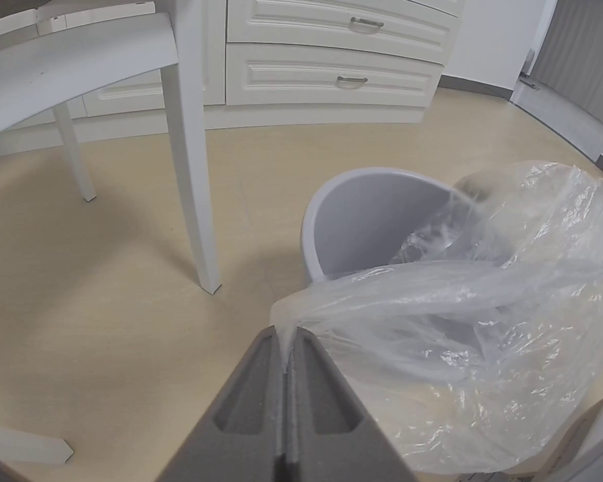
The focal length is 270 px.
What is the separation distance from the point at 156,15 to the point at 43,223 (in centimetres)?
55.6

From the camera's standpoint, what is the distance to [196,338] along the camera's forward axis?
0.368 metres

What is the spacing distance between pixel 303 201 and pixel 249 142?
0.897ft

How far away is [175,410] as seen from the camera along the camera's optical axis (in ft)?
0.990

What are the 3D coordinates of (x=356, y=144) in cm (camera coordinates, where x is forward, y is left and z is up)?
(79.3, -17.7, 29.8)

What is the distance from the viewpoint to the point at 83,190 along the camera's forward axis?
1.513 ft

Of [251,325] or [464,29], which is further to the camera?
[464,29]

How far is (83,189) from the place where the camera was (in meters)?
0.460

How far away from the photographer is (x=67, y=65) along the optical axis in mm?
89

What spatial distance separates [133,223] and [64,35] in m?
0.453

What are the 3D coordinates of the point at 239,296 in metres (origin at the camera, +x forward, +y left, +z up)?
(0.423, 0.097, -0.091)

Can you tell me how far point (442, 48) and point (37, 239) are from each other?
128.7 cm

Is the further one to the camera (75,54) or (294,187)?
(294,187)

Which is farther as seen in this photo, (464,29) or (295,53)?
(464,29)

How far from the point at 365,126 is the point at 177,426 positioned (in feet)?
3.153

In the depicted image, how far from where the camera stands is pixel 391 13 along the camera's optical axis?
0.588 meters

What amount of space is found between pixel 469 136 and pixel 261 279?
1.120 m

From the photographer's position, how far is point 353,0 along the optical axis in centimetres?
53.4

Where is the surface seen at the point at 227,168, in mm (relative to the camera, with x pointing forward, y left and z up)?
(626, 184, 176)

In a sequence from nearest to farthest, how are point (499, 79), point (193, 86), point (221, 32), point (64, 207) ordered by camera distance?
point (193, 86)
point (64, 207)
point (221, 32)
point (499, 79)

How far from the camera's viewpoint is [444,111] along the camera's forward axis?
3.836ft

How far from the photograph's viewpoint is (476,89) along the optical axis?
161.7cm

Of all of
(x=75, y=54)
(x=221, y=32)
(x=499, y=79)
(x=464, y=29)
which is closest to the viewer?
(x=75, y=54)
